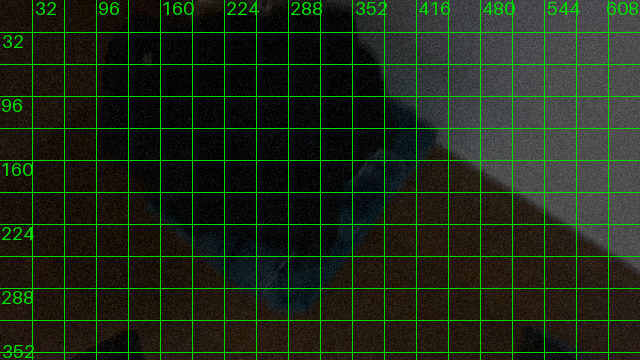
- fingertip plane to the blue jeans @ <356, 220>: 32.4 cm
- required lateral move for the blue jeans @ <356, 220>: right
